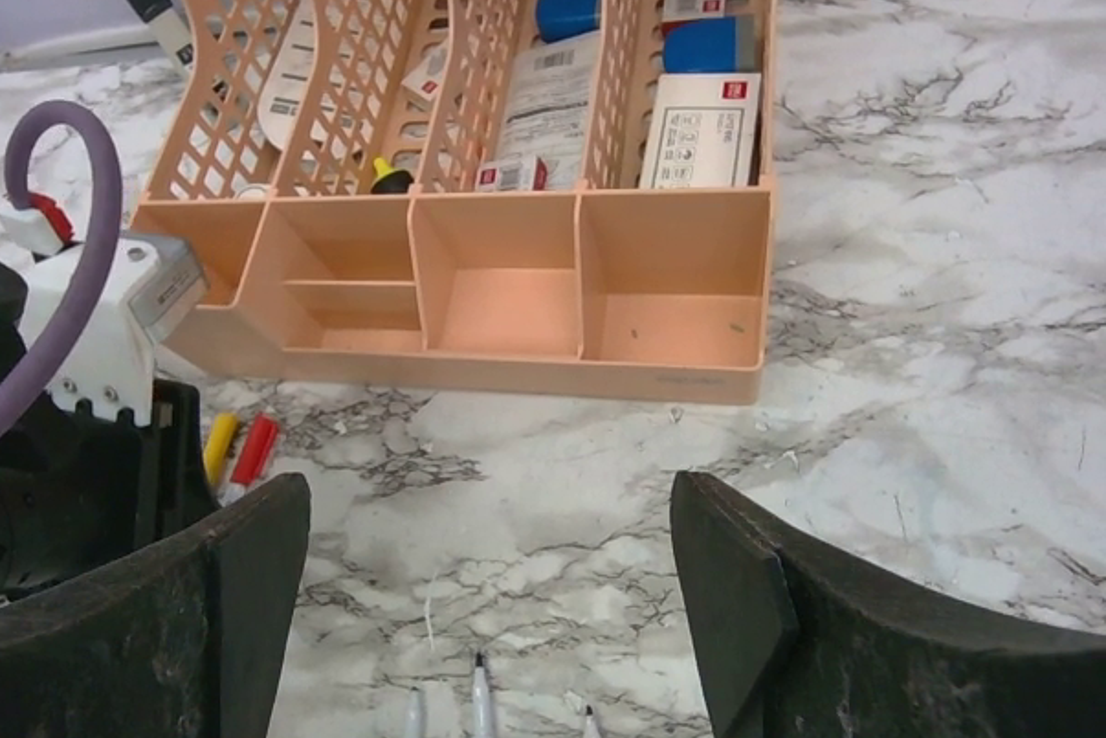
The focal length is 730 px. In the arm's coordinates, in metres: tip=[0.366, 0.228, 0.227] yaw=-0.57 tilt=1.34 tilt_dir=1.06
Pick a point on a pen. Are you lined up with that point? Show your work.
Pen: pixel (485, 724)
Where the gripper would land if lowered vertically: (616, 631)
Gap right in the image ≈ -0.061 m
Gap up in the image ≈ -0.038 m
Image right, in the arm's axes = (cos(yaw), sin(yaw)) = (cos(-0.57), sin(-0.57)) = (0.842, -0.540)
Image up, in the arm's axes = (-sin(yaw), cos(yaw)) = (0.540, 0.842)
Move = gap right × image right + gap up × image up = -0.061 × (0.842, -0.540) + (-0.038) × (0.540, 0.842) = (-0.072, 0.001) m
New position = tip + move = (0.366, 0.228) + (-0.072, 0.001) = (0.294, 0.229) m
Distance to move = √((-0.072)² + 0.001²) = 0.072 m
Lined up (within 0.02 m)? 0.072 ≥ 0.02, so no
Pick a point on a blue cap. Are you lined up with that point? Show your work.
Blue cap: pixel (712, 44)
Where the gripper would land if lowered vertically: (616, 631)
Gap right in the image ≈ 0.084 m
Gap up in the image ≈ 0.316 m
Image right, in the arm's axes = (cos(yaw), sin(yaw)) = (cos(-0.57), sin(-0.57)) = (0.842, -0.540)
Image up, in the arm's axes = (-sin(yaw), cos(yaw)) = (0.540, 0.842)
Move = gap right × image right + gap up × image up = 0.084 × (0.842, -0.540) + 0.316 × (0.540, 0.842) = (0.241, 0.221) m
New position = tip + move = (0.366, 0.228) + (0.241, 0.221) = (0.607, 0.449) m
Distance to move = √(0.241² + 0.221²) = 0.327 m
Lined up (within 0.02 m)? 0.327 ≥ 0.02, so no
